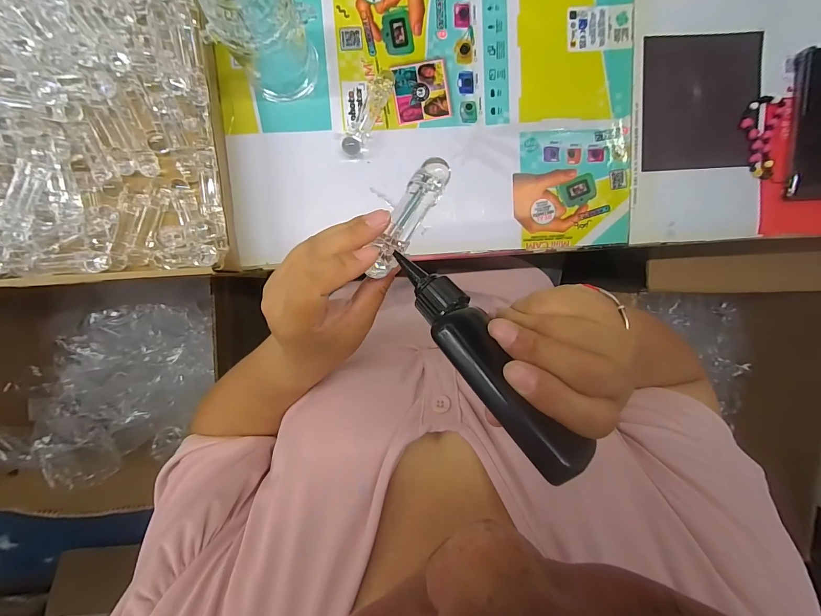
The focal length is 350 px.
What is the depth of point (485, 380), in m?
0.16
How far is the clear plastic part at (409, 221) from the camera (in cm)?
22.6
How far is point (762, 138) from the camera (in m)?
0.40
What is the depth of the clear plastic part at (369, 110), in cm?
37.9
